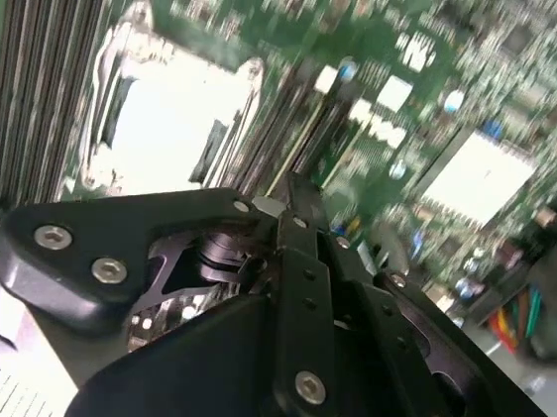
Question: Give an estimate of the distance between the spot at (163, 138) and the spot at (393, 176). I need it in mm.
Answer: About 125mm apart.

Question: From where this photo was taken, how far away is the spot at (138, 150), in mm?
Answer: It's roughly 201mm from the lens.

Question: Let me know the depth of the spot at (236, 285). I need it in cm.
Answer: Depth: 11.6cm.

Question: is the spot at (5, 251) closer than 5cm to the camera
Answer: Nope.

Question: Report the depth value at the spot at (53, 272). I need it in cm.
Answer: 6.7cm.

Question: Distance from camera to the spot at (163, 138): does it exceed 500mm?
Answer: Nope.

